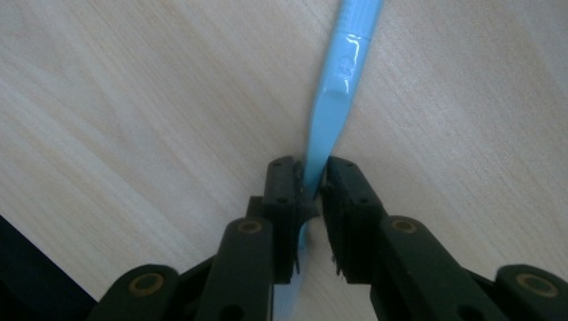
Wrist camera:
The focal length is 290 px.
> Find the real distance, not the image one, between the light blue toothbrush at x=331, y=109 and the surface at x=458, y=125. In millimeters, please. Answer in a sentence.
The vector from the light blue toothbrush at x=331, y=109 to the surface at x=458, y=125 has a length of 49 mm.
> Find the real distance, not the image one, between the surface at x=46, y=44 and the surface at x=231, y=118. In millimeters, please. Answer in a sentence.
The vector from the surface at x=46, y=44 to the surface at x=231, y=118 has a length of 69 mm.
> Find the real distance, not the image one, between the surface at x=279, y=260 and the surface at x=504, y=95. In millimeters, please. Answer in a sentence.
The vector from the surface at x=279, y=260 to the surface at x=504, y=95 has a length of 98 mm.
